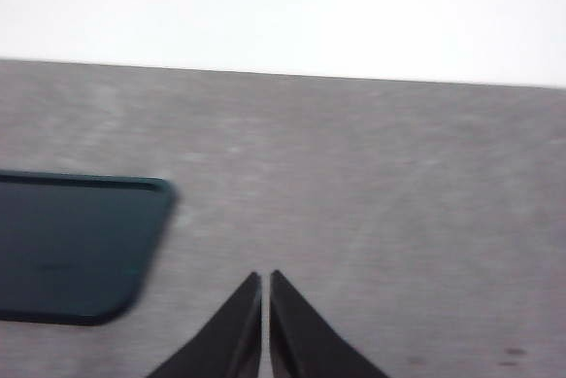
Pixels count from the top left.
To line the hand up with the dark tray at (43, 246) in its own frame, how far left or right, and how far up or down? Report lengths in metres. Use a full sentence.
To center the dark tray at (43, 246) on the tool axis, the gripper moves 0.161 m to the left and 0.088 m down.
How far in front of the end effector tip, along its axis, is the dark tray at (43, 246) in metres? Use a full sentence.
Depth-wise, along the approach, the dark tray at (43, 246) lies in front of the fingers by 0.179 m.
